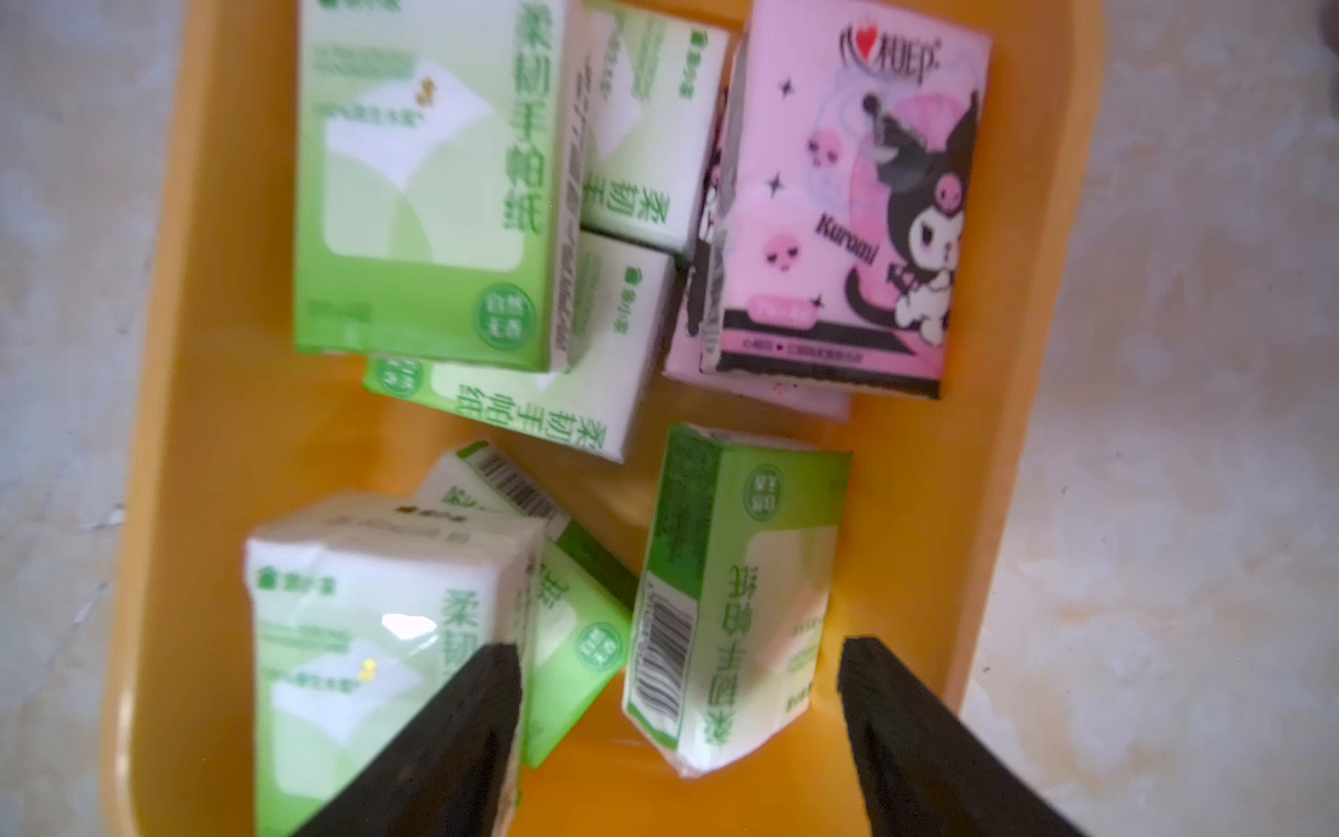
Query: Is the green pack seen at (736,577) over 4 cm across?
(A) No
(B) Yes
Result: (B)
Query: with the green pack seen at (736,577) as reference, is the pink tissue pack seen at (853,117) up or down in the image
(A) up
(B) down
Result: (A)
